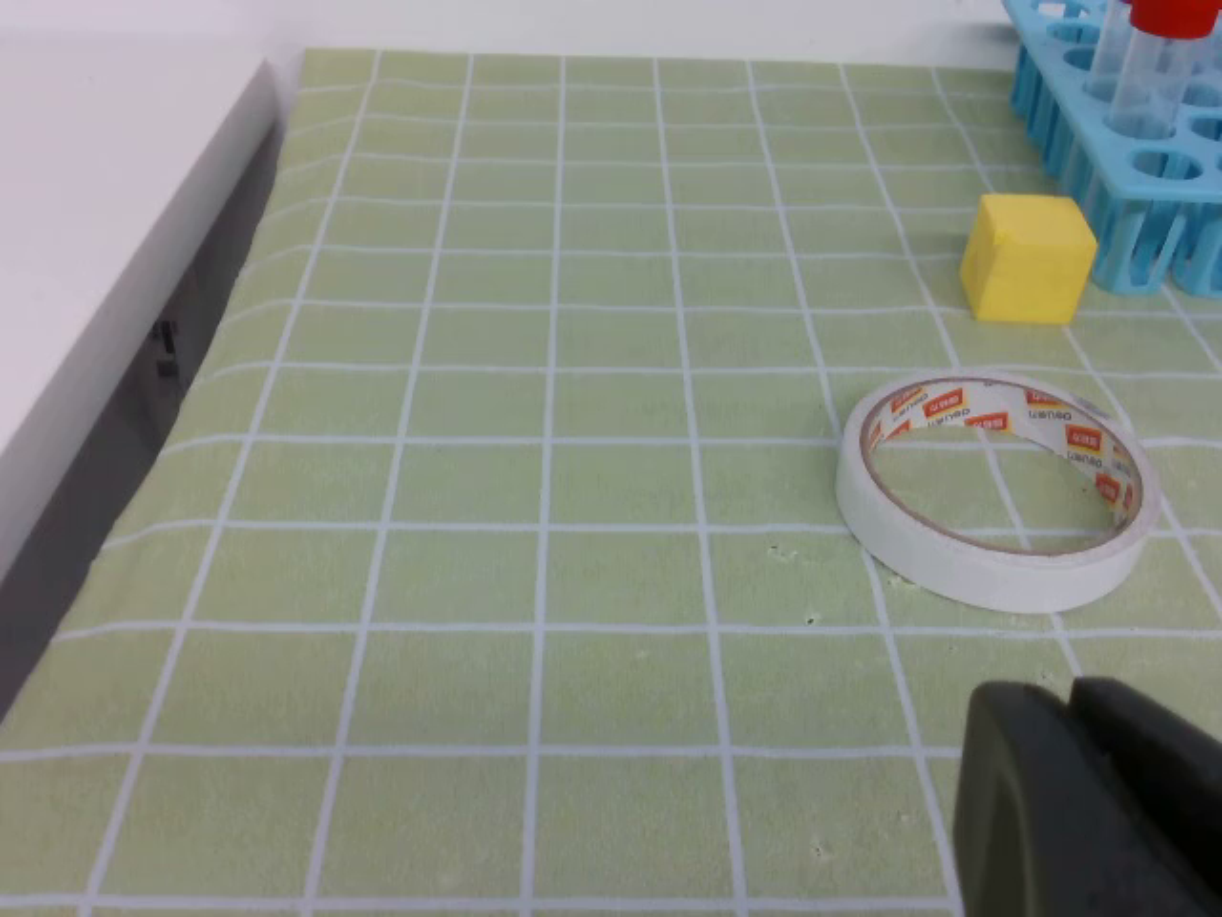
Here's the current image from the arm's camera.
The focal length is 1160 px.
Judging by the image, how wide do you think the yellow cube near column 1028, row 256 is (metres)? 0.049 m
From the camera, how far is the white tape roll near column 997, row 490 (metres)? 0.382 m
